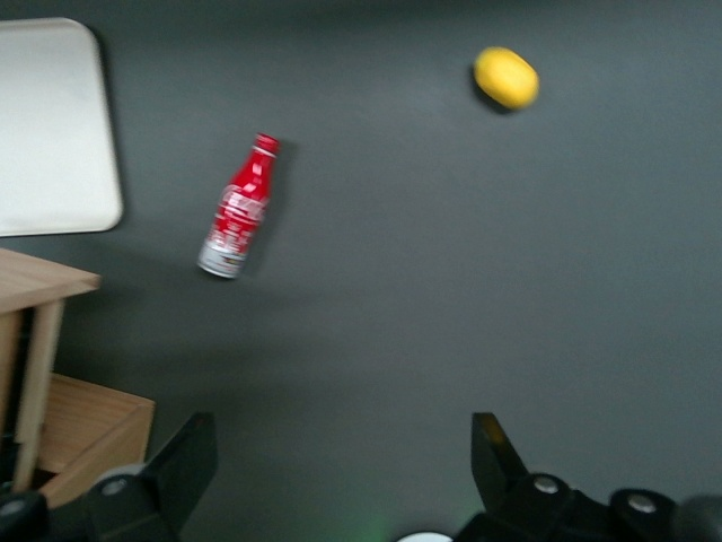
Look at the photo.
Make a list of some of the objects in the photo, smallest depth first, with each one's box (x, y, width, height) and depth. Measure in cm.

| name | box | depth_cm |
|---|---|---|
| yellow lemon | [474, 47, 65, 63] | 51.1 |
| red bottle | [197, 133, 82, 145] | 54.1 |
| wooden drawer cabinet | [0, 250, 153, 256] | 54.3 |
| white tray | [0, 18, 123, 218] | 58.8 |

